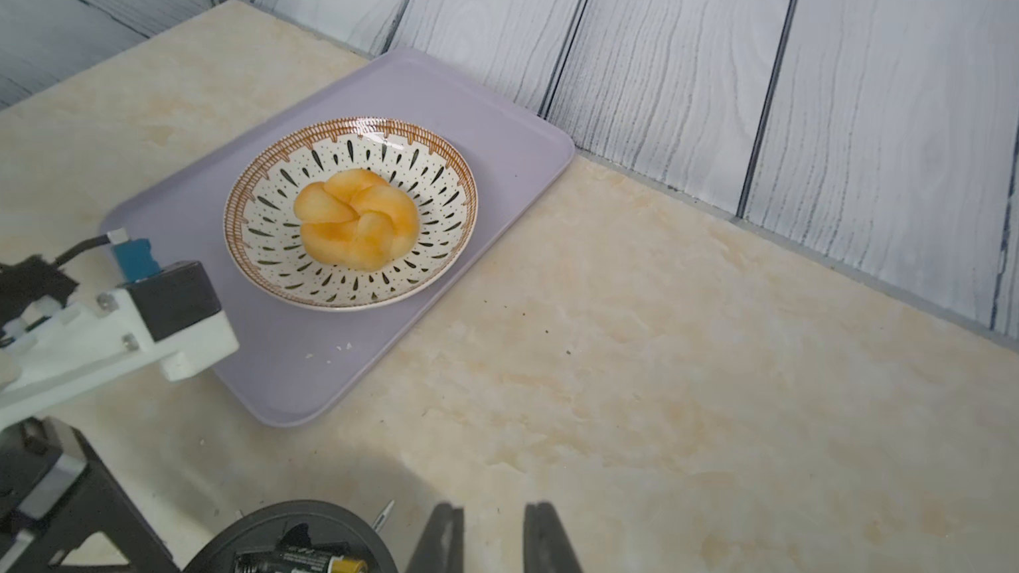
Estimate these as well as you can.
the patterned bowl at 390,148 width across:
8 inches.
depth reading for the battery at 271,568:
8 inches.
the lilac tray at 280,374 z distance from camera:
12 inches.
